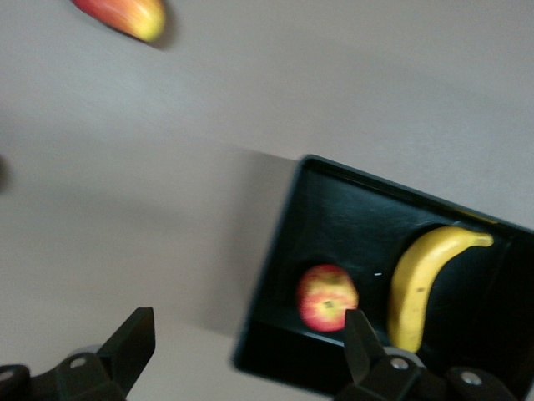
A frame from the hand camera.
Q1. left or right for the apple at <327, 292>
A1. right

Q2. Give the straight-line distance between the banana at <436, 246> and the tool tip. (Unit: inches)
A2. 12.2 inches

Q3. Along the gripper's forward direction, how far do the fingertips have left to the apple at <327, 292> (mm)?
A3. 198 millimetres

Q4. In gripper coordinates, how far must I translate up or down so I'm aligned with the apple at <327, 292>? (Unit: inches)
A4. 2.2 inches down

